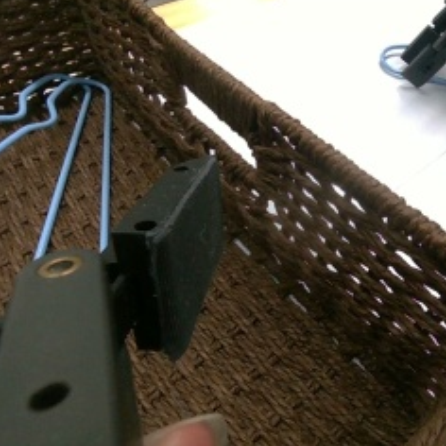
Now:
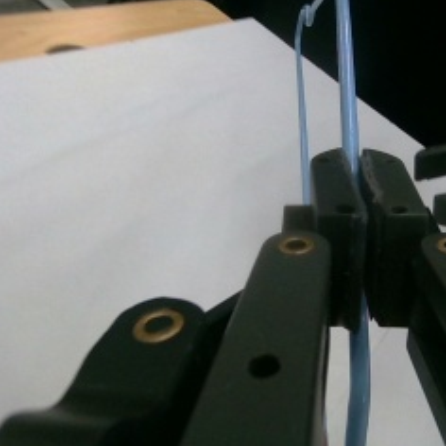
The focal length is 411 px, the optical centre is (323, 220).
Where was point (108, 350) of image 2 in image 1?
on the gripper
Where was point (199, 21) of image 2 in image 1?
out of view
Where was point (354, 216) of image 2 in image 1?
moved
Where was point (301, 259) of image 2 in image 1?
on the gripper
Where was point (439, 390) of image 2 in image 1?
on the gripper
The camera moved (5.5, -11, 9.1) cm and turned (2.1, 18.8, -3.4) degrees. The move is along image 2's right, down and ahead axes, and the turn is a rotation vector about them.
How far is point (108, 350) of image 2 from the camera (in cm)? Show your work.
Same point in image 1: it moves with the camera, so can't triangulate
Depth ≈ 5.7 cm
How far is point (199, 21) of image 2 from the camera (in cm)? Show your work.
Same point in image 1: out of view, so can't triangulate
Depth ≈ 55.3 cm
